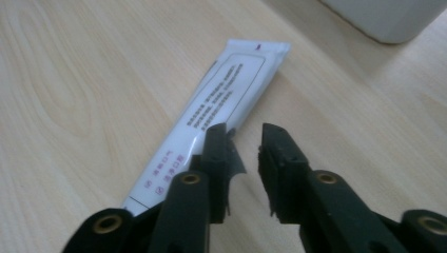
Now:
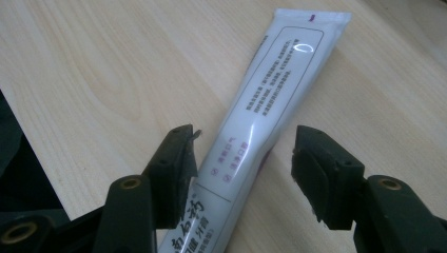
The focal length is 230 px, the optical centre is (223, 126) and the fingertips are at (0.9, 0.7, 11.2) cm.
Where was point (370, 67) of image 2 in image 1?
[313, 93]
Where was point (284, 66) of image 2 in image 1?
[227, 87]
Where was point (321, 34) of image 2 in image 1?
[263, 60]
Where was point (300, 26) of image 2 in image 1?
[246, 53]
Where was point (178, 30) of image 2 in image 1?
[137, 54]
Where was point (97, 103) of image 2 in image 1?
[47, 119]
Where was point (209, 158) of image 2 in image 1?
[145, 171]
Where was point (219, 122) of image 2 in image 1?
[162, 138]
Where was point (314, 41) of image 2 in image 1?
[257, 66]
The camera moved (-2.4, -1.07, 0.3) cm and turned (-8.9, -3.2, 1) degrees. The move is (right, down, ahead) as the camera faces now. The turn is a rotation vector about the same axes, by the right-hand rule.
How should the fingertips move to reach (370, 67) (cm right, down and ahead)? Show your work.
Match in image 1: (313, 93)
Lens distortion: small
Corrected for the turn = (313, 93) rotated by (8.9, 3.2, -1) degrees = (331, 52)
Disparity in x = 331 - 370 = -39 px
Pixels from centre = 331 - 223 = 108 px
Depth = (focal length * move right - pixels from centre * move ahead) / disparity = (230 * (-2.4) - 108 * 0.3) / (-39) = (-552 - 32.4) / (-39) = -584.4 / (-39) = 15.0 cm
Right of the camera = (x - centre x) * depth / focal length = (370 - 223) * 15.0 / 230 = 9.6 cm
Down from the camera = (y - centre y) * depth / focal length = (67 - 126) * 15.0 / 230 = -3.8 cm
Offset = (right, down, depth) - fingertips = (9.6, -3.8, 15.0) - (0.9, 0.7, 11.2) = (8.7, -4.5, 3.8) cm
Between the fingers? no
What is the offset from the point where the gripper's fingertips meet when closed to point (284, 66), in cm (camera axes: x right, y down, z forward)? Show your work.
Match in image 1: (227, 87)
Lens distortion: small
Corrected for the turn = (227, 87) rotated by (8.9, 3.2, -1) degrees = (239, 49)
Disparity in x = 239 - 284 = -45 px
Pixels from centre = 239 - 223 = 16 px
Depth = (focal length * move right - pixels from centre * move ahead) / disparity = (230 * (-2.4) - 16 * 0.3) / (-45) = (-552 - 4.8) / (-45) = -556.8 / (-45) = 12.4 cm
Right of the camera = (x - centre x) * depth / focal length = (284 - 223) * 12.4 / 230 = 3.3 cm
Down from the camera = (y - centre y) * depth / focal length = (66 - 126) * 12.4 / 230 = -3.2 cm
Offset = (right, down, depth) - fingertips = (3.3, -3.2, 12.4) - (0.9, 0.7, 11.2) = (2.4, -3.9, 1.2) cm
Between the fingers? no
